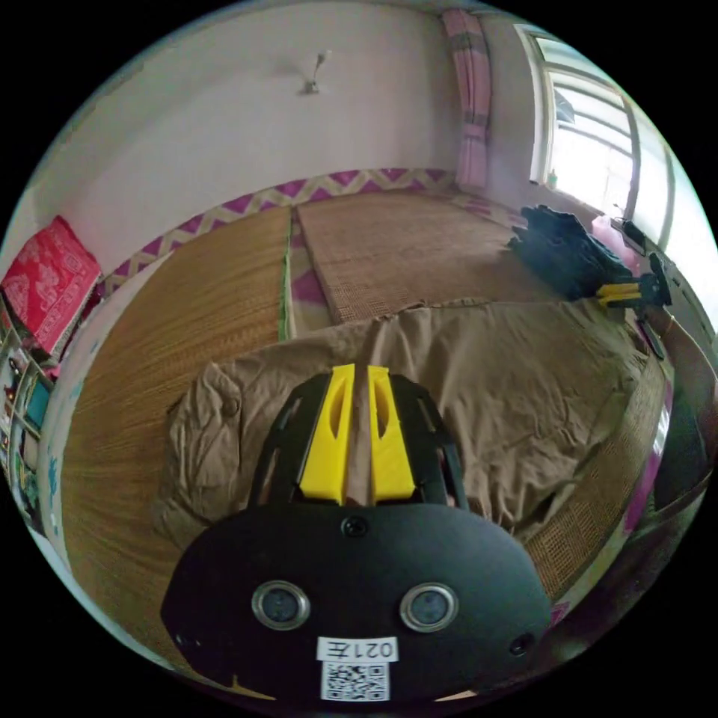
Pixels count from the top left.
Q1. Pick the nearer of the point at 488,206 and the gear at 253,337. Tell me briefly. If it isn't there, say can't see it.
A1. can't see it

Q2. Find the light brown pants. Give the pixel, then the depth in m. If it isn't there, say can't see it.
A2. 516,374, 0.276 m

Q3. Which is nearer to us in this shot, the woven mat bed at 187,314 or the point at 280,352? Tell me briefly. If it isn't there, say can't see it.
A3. The point at 280,352 is nearer.

